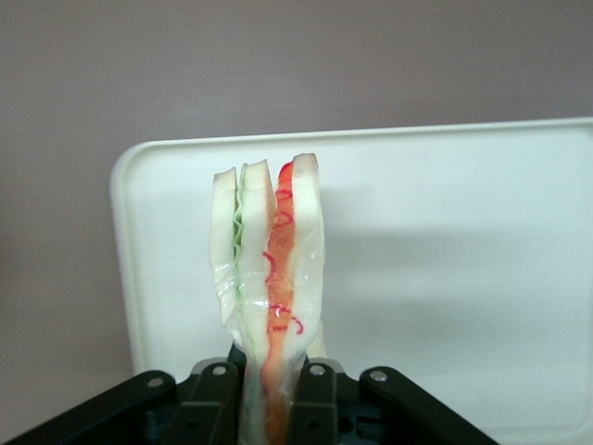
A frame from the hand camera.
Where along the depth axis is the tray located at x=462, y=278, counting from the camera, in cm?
Maybe 28.3 cm.
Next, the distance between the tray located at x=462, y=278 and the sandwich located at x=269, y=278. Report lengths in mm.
Around 209 mm, point to point.
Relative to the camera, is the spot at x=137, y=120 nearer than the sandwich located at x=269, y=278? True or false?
False
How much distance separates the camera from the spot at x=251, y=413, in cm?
It's roughly 11.1 cm from the lens.
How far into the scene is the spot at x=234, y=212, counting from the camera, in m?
The camera is 0.143 m from the spot at x=234, y=212.
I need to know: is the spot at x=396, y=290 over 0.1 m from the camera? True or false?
True
